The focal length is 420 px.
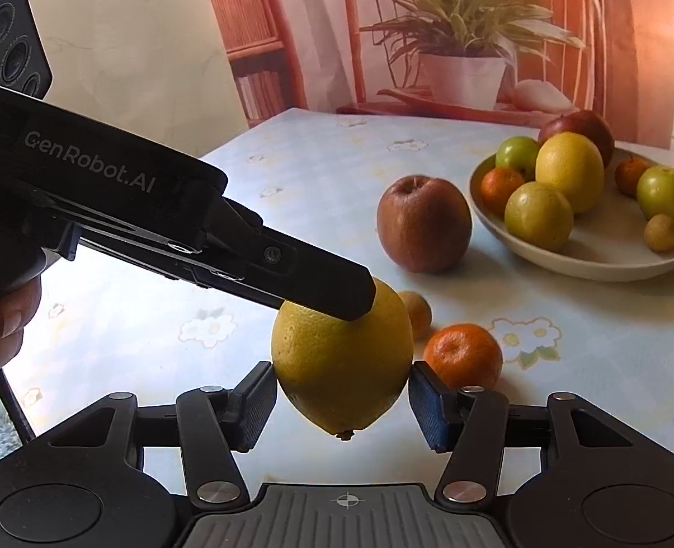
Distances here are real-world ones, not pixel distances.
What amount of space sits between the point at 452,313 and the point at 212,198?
7.30 inches

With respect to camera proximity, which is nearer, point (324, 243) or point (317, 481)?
point (317, 481)

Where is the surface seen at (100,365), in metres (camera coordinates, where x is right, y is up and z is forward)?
(-0.175, -0.067, 0.269)

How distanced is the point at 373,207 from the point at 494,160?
0.115 m

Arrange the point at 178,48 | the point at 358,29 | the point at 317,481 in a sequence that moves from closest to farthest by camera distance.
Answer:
the point at 317,481, the point at 358,29, the point at 178,48

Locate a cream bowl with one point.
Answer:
[614,261]

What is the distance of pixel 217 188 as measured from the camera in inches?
3.58

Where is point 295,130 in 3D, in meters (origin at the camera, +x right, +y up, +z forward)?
(-0.060, 0.207, 0.578)

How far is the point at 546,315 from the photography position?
22.3 centimetres

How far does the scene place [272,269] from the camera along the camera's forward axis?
12.1 cm

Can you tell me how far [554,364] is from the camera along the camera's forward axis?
196mm

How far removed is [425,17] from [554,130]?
1.175 ft

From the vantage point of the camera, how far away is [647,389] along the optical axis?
0.540 ft

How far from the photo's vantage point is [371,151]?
18.13 inches

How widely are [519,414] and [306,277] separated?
7.2 cm

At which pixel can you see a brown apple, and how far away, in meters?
(425, 222), 0.246 meters

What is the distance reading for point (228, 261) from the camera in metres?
0.114

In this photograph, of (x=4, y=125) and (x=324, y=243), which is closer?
(x=4, y=125)

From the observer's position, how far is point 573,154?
0.829 ft

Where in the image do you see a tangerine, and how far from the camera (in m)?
(464, 354), 0.178 m
